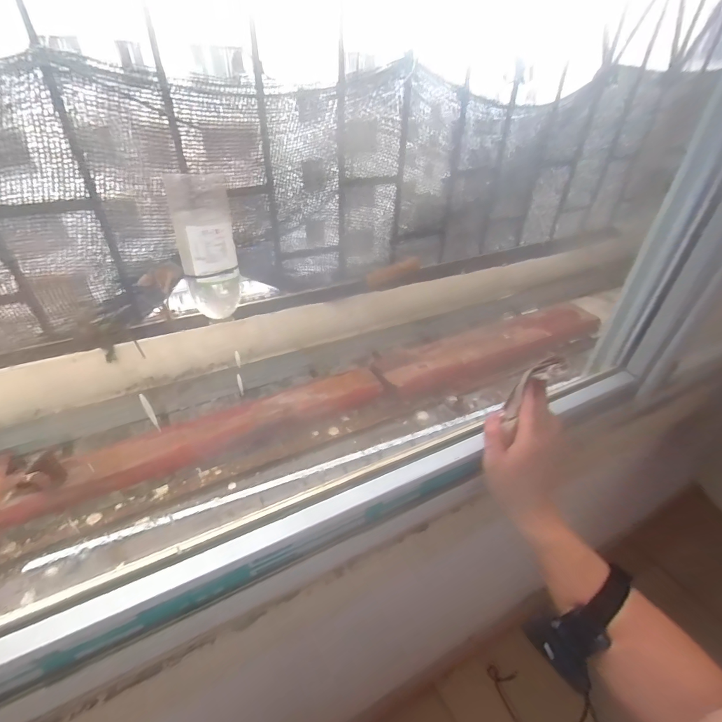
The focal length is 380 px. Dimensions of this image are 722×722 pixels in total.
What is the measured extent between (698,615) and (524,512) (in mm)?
1808

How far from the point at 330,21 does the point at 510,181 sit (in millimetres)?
490

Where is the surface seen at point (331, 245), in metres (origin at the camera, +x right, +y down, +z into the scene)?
(-0.057, -0.224, 0.735)

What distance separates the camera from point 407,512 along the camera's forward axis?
46.3 cm

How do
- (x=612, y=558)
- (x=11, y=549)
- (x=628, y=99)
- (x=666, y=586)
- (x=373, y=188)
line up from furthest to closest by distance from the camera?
(x=612, y=558)
(x=666, y=586)
(x=628, y=99)
(x=373, y=188)
(x=11, y=549)

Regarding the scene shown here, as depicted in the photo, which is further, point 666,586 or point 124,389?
point 666,586

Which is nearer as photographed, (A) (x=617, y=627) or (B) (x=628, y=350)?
(A) (x=617, y=627)

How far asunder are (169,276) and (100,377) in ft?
0.592

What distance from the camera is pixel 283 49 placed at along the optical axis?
0.527m

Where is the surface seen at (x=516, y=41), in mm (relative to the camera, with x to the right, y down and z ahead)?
(278, -572, 680)

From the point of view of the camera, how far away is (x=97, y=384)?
0.560 m

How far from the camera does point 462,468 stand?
45.5cm

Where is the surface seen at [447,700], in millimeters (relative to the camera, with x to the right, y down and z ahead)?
(269, 1049, 1174)

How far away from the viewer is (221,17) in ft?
1.598

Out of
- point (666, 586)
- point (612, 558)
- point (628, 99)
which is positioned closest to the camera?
point (628, 99)

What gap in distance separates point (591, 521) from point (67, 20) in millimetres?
2124

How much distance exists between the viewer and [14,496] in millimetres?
439

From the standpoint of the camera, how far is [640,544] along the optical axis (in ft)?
5.156

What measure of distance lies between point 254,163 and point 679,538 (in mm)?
1841

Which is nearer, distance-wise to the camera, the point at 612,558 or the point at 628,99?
the point at 628,99

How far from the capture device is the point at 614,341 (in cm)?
60.6

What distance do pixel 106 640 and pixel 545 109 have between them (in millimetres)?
1039

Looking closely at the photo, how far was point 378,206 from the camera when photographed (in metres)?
0.740
